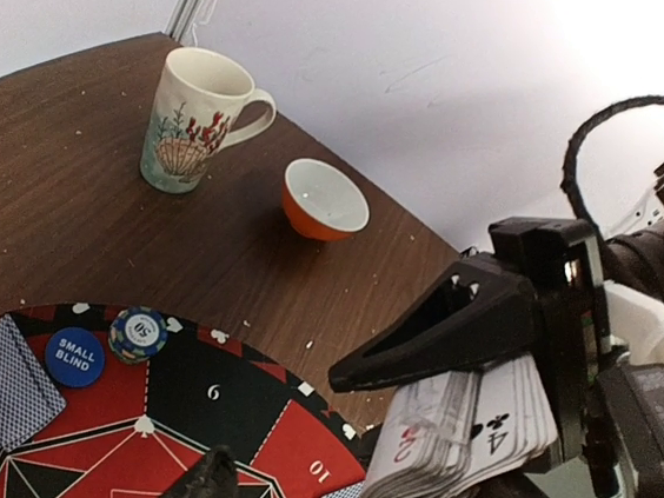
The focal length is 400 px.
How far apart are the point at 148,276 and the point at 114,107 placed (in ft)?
0.849

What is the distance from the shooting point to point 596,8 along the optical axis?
0.443m

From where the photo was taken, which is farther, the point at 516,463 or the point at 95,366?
the point at 95,366

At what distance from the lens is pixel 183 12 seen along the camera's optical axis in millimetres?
632

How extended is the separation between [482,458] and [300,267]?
38.1 cm

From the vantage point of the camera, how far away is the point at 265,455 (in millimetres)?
291

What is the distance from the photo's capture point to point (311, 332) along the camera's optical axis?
404 mm

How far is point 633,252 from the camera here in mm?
137

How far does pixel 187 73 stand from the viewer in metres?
0.361

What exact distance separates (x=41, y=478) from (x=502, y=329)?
289 mm

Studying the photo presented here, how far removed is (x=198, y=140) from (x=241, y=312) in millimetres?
172

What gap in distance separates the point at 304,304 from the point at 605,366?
0.333 metres

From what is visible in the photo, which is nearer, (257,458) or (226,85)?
(257,458)

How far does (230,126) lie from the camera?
1.233ft

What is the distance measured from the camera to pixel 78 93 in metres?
0.420

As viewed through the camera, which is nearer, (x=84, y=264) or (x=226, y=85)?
(x=84, y=264)

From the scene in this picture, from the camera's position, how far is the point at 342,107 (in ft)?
2.198

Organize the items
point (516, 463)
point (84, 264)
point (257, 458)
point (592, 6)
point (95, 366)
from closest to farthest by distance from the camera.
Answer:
point (516, 463) < point (95, 366) < point (257, 458) < point (84, 264) < point (592, 6)

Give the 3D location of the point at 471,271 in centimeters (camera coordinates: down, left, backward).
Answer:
(0.9, -5.6, -15.3)

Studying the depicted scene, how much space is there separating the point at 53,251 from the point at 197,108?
0.181m

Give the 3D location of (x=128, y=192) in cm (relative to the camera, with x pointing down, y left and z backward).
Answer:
(-6.1, 21.5, -38.1)

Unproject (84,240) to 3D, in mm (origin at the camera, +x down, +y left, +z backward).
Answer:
(-10, 229, -318)

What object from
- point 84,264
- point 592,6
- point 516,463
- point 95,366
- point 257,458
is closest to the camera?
point 516,463
